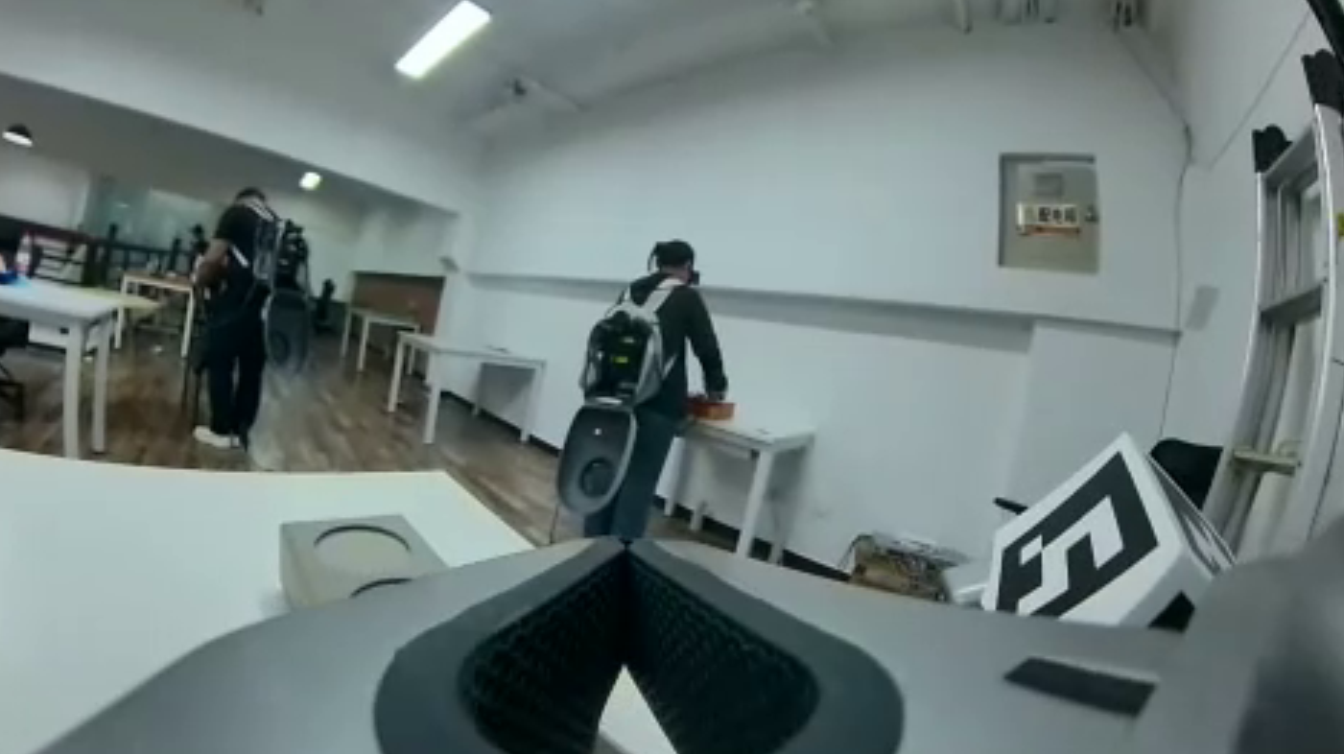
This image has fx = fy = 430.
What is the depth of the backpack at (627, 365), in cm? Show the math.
Physical size ≈ 40.9 cm
Edges: (624, 408), (632, 301)
Size in pixels = sqrt((632 - 624)^2 + (408 - 301)^2) = 107 px
Distance from the camera = focal length * physical size / size in pixels = 430 * 40.9 / 107 = 164.4 cm
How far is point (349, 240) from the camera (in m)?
5.19
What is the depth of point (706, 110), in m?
2.69
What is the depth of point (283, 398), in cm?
295.1
